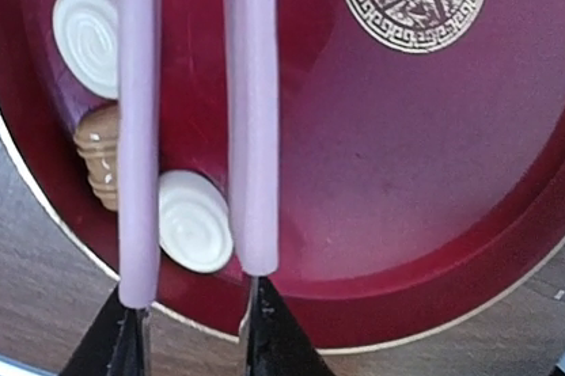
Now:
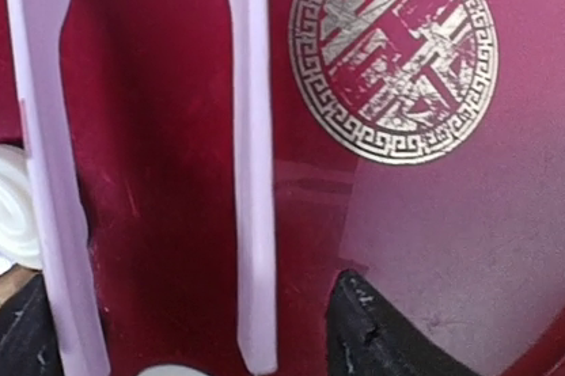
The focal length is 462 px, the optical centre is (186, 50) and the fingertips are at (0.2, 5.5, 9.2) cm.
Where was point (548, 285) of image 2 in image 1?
[486, 181]
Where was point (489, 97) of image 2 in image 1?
[470, 21]
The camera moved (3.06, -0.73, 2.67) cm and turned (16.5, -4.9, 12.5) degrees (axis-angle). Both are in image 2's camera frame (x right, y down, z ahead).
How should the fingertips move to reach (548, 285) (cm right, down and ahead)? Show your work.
Match in image 1: (486, 181)
Lens distortion: too large to triangulate
Estimated depth ~ 10.8 cm
Right of the camera ~ 12.2 cm
Down from the camera ~ 8.0 cm
From the fingertips = (right, down, depth) - fingertips = (12.2, 8.0, 10.8) - (0.2, 5.5, 9.2) = (12.0, 2.5, 1.6) cm
Would closing now pinch that exact spot? no
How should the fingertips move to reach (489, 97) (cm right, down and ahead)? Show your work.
Match in image 1: (470, 21)
Lens distortion: noticeable, but triangulation still works here
Corrected for the turn = (470, 21) rotated by (-16.5, 4.9, -12.5) degrees = (530, 87)
Shift in x = 530 - 489 = 41 px
Pixels from centre = 530 - 186 = 344 px
Depth = (focal length * move right - pixels from centre * move ahead) / shift = (462 * 3.06 - 344 * 2.67) / 41 = (1413.72 - 918.48) / 41 = 495.24 / 41 = 12.1 cm
Right of the camera ~ 9.4 cm
Down from the camera ~ 1.4 cm
From the fingertips = (right, down, depth) - fingertips = (9.4, 1.4, 12.1) - (0.2, 5.5, 9.2) = (9.2, -4.1, 2.9) cm
Would closing now pinch that exact spot? no
